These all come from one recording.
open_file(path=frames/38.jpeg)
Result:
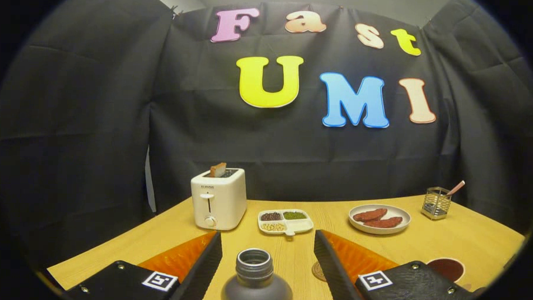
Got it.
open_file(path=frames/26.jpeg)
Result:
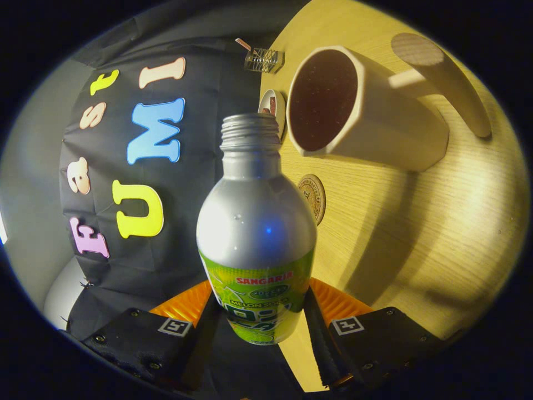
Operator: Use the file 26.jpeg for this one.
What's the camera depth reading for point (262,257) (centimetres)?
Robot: ~7.4 centimetres.
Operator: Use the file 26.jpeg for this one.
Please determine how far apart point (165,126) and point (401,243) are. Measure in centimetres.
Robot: ~89.3 centimetres.
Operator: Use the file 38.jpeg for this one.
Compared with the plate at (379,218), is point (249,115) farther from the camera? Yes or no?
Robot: Yes.
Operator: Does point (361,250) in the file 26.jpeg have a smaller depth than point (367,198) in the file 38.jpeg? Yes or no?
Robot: Yes.
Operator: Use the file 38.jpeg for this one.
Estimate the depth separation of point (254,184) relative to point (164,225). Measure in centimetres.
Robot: ~34.0 centimetres.
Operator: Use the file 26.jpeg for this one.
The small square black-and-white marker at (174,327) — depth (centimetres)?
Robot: ~5.8 centimetres.
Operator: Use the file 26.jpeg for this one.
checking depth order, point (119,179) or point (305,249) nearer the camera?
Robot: Point (305,249).
